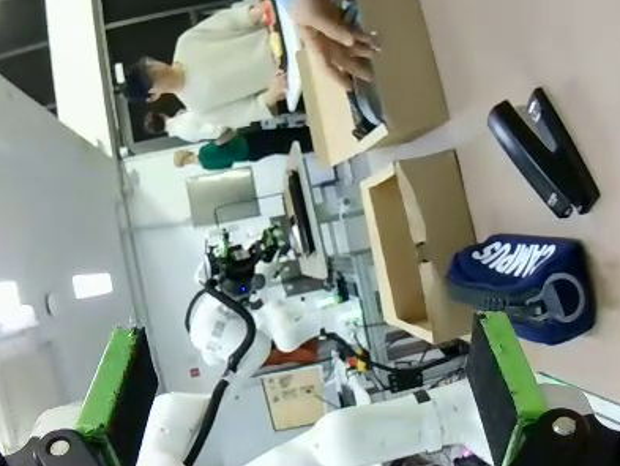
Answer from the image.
Comparing the surface at [491, 180] and the surface at [62, 68], the more distant object is the surface at [62, 68].
The z-distance from the camera to the surface at [108, 93] is 5.5 m.
The scene depth at the surface at [466, 281] is 0.6 m.
From the lens, the surface at [95, 199] is about 4.7 m away.
From the lens, the surface at [357, 313] is about 2.6 m away.
Along the camera's viewing axis, the surface at [502, 395] is 0.1 m out.
